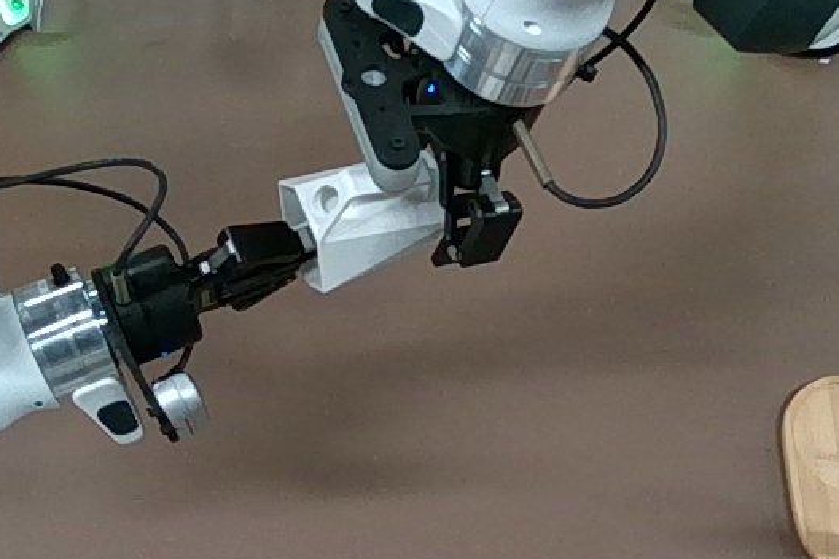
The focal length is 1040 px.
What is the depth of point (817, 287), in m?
1.175
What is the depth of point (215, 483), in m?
1.112
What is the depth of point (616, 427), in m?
1.119
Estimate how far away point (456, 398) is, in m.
1.137
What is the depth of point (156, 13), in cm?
133.0
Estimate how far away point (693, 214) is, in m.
1.210
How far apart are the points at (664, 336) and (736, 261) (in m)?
0.129
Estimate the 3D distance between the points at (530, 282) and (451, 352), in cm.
12.5
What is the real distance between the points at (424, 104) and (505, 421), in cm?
55.3
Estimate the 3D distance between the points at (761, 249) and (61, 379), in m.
0.836
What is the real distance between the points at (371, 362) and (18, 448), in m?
0.396
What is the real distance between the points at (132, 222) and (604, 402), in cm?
58.1
